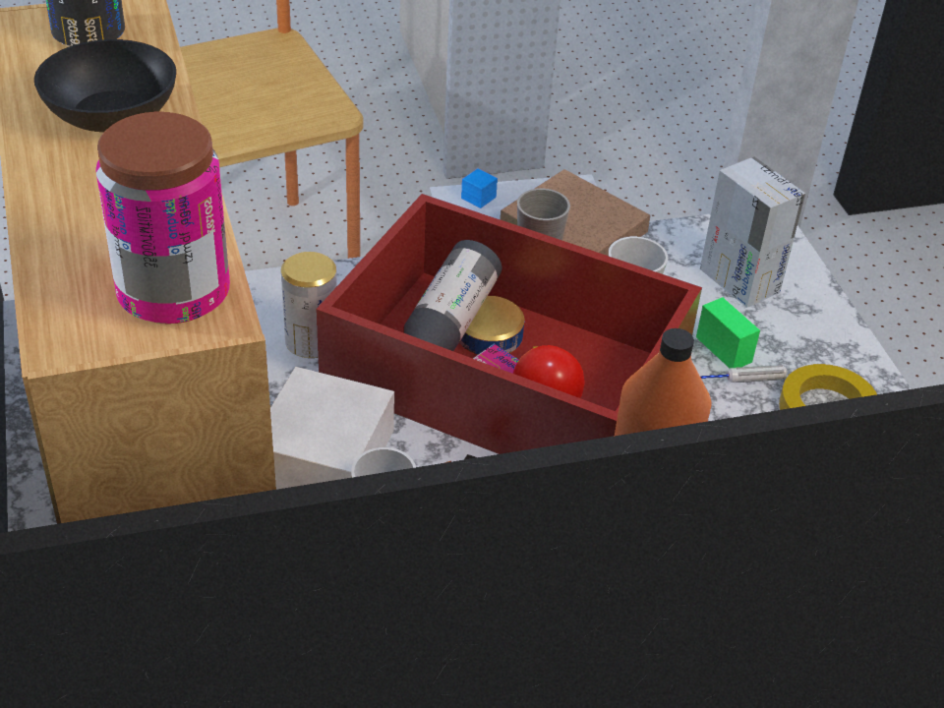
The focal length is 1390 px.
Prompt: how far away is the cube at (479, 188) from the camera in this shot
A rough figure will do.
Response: 1.9m

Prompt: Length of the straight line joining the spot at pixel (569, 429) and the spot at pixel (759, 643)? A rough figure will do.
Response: 0.3m

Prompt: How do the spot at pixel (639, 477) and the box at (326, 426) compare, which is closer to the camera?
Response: the spot at pixel (639, 477)

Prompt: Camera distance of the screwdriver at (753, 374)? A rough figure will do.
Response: 1.7m

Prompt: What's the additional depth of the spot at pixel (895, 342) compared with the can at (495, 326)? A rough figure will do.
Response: 1.3m

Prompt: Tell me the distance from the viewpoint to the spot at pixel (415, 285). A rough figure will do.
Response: 1.8m

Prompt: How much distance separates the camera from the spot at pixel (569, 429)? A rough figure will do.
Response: 1.5m

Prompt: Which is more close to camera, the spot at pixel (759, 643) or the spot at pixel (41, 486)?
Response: the spot at pixel (759, 643)

